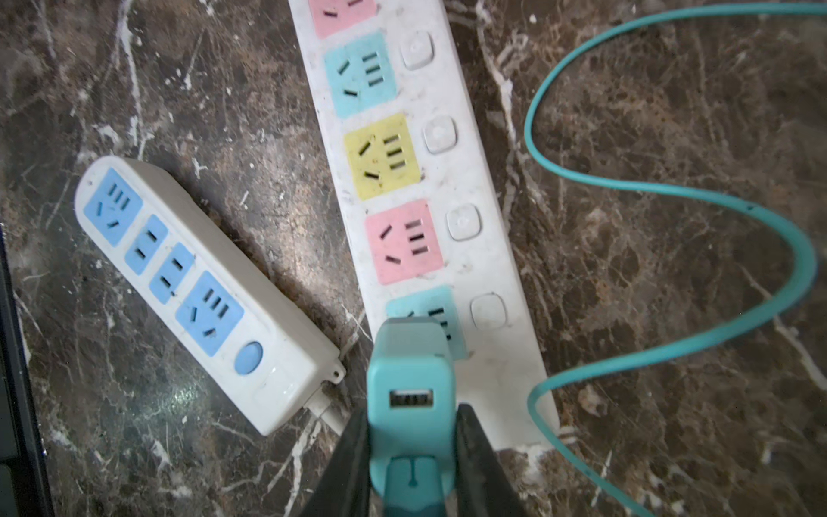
> Suppose a person claims the white power strip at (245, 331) is closer to the lens than the teal plug. Is that person wrong or right? Answer in JSON.
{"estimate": "wrong"}
> Which would a vertical shutter slit moving right-to-left across the frame expose first, the teal plug or the white power strip? Answer in JSON.
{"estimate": "the teal plug"}
> If you cut the photo vertically between the teal plug and the white power strip, would the white power strip be on the right-hand piece? Answer in JSON.
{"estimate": "no"}
> If the camera faces along -z, as in OpenGL, which would have the smaller z coordinate, the white power strip or the teal plug? Answer in JSON.
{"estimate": "the white power strip"}
